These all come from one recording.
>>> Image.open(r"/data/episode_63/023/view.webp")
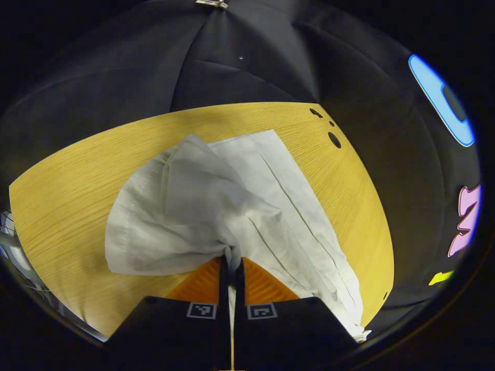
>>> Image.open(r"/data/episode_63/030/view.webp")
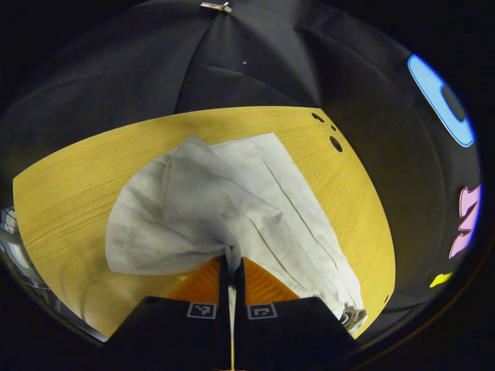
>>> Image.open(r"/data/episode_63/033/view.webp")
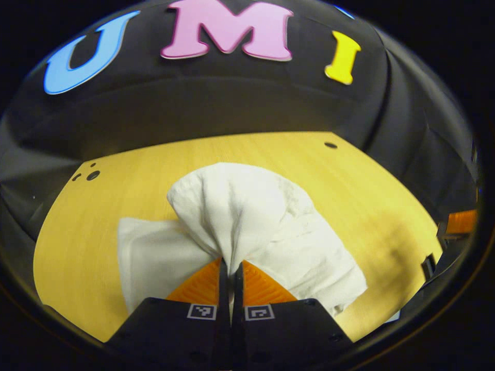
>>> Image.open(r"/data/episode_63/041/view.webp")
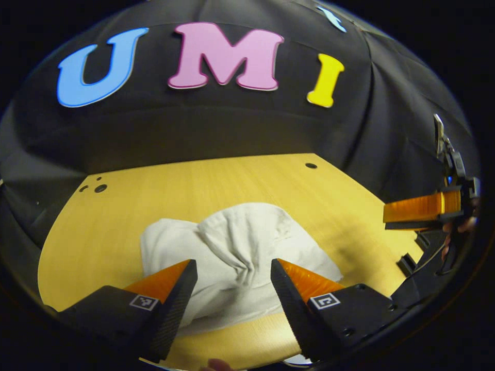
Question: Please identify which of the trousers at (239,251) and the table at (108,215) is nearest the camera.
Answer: trousers

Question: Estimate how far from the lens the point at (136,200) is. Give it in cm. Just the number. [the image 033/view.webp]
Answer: 30

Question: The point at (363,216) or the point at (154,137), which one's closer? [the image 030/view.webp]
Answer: point at (154,137)

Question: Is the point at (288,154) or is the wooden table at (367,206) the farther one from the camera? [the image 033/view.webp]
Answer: point at (288,154)

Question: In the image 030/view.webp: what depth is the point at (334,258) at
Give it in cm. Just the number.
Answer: 20

